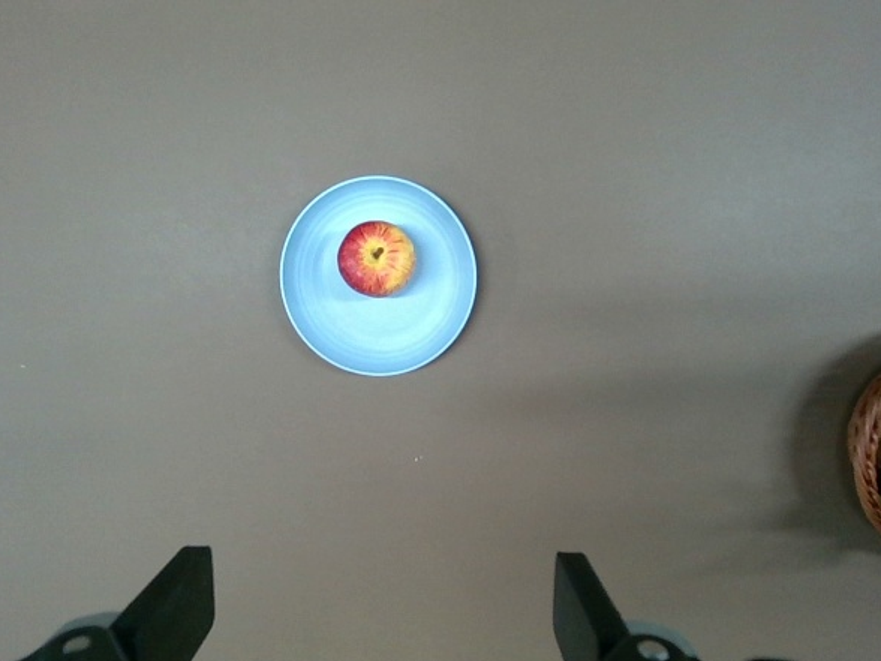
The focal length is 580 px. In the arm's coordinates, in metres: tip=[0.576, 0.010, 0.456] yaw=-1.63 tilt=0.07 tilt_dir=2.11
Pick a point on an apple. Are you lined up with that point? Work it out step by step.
Apple: pixel (376, 260)
Where the gripper would land: (437, 369)
Gap right in the image: about -0.052 m
Gap up in the image: about 0.112 m
Image right, in the arm's axes = (cos(yaw), sin(yaw)) = (cos(-1.63), sin(-1.63)) = (-0.059, -0.998)
Image up, in the arm's axes = (-sin(yaw), cos(yaw)) = (0.998, -0.059)
Move = gap right * image right + gap up * image up = -0.052 * (-0.059, -0.998) + 0.112 * (0.998, -0.059) = (0.115, 0.045) m
Goal = tip + move = (0.576, 0.010) + (0.115, 0.045) = (0.691, 0.055) m
Distance to move = sqrt(0.115^2 + 0.045^2) = 0.123 m
Lined up (within 0.02 m)? 0.123 >= 0.02, so no
